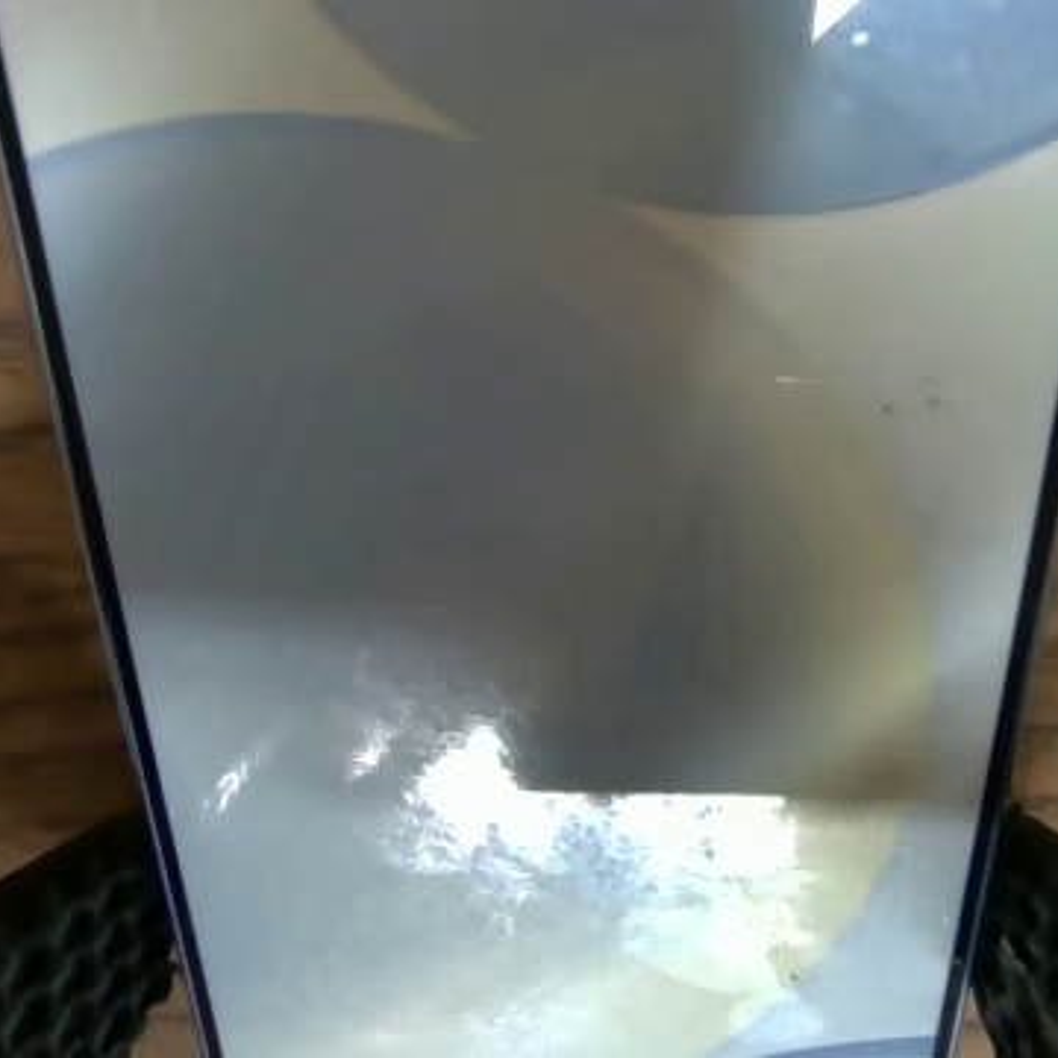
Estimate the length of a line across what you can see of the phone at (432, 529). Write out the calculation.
Real span ≈ 7.6 cm
Endpoints: (83, 529), (1056, 529)
Span in pixels = 1056 - 83 = 973 px
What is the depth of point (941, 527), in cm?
7.4
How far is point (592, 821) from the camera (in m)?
0.08
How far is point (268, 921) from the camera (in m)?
0.09
